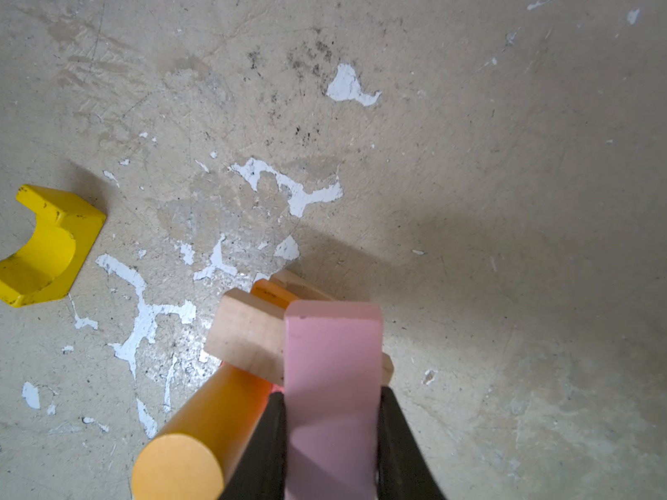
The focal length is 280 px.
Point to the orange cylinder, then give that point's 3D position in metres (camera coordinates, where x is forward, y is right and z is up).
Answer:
(202, 429), at (0.086, -0.041, -0.052)

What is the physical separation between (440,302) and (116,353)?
20.5 centimetres

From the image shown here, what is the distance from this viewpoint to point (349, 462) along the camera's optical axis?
84 millimetres

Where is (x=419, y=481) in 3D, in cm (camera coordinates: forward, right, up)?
(6.3, 1.9, -4.8)

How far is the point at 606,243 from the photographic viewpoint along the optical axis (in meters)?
0.17

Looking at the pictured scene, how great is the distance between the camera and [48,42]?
17.1 centimetres

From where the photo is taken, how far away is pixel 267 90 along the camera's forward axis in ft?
0.55

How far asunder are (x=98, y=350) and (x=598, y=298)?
306 millimetres

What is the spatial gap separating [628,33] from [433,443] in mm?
248

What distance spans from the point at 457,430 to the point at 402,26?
8.94 inches

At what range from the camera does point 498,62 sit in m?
0.17

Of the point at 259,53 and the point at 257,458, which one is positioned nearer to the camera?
the point at 257,458

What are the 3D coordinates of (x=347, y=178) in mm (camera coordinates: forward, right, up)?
(169, 8, 40)

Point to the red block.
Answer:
(278, 388)

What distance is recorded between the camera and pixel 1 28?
171 mm

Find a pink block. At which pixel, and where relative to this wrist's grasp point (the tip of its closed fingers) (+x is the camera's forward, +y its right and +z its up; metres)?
[332,346], offset (-0.012, 0.004, 0.024)

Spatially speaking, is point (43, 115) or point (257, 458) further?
point (43, 115)

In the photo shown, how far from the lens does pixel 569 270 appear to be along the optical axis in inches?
6.61

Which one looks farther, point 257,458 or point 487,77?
point 487,77

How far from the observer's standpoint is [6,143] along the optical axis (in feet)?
0.57
